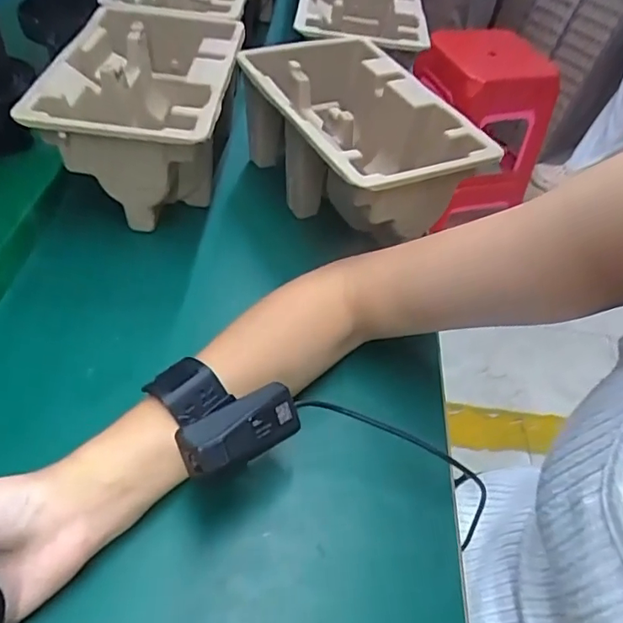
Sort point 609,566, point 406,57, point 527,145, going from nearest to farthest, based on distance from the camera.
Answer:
point 609,566, point 406,57, point 527,145

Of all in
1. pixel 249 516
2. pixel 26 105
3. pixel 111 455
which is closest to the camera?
pixel 111 455

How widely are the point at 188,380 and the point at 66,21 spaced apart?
52.8cm

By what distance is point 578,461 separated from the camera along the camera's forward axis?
0.262 metres

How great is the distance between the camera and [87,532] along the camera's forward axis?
0.276 meters

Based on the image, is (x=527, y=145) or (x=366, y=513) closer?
(x=366, y=513)

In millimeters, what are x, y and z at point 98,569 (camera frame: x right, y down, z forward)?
(-115, 139, 285)

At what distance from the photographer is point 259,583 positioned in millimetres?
306

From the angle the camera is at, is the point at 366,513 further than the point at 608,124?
No

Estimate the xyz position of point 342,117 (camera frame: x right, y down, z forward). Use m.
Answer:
(0.025, -0.159, 0.434)

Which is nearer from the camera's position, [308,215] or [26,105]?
[26,105]

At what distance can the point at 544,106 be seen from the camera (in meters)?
1.286

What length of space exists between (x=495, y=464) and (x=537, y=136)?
80.6 cm

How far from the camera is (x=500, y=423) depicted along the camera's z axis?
3.979ft

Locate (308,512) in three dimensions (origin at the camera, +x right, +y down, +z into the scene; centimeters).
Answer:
(-0.2, 12.8, 33.7)

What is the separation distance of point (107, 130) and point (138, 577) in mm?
298

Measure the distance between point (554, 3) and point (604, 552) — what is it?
1642mm

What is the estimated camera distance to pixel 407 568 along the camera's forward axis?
1.052 feet

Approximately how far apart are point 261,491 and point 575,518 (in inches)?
7.08

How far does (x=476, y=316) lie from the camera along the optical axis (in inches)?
13.22

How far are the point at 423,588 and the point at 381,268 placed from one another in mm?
204

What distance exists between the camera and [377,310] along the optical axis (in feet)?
1.201

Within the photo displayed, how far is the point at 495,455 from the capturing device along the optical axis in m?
1.177
